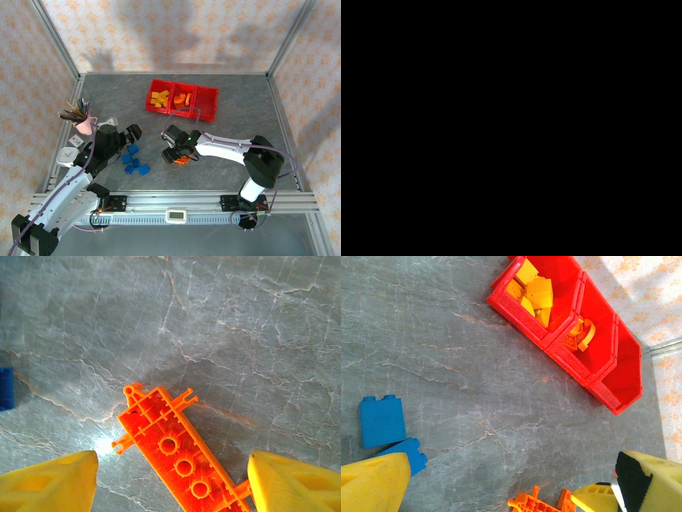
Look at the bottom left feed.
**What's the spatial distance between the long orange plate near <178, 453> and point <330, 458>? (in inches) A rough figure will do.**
The distance is about 4 in.

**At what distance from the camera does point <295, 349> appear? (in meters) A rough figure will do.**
It's 0.13 m away.

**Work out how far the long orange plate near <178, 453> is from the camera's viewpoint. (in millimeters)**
130 mm.

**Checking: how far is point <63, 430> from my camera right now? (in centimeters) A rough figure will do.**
Its depth is about 15 cm.

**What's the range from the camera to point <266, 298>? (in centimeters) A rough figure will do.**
Point <266, 298> sits about 13 cm away.

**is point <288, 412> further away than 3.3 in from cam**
Yep.

